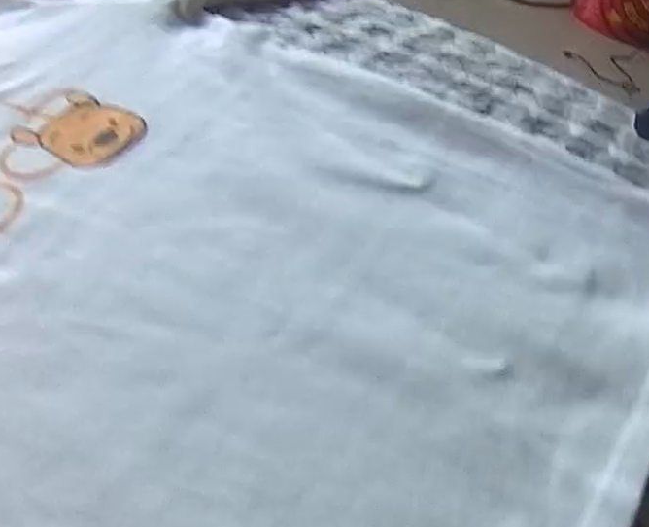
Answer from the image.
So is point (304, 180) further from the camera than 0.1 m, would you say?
Yes
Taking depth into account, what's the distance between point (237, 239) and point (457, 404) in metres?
0.105
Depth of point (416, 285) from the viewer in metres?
0.271
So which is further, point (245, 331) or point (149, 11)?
point (149, 11)
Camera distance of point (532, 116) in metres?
0.393
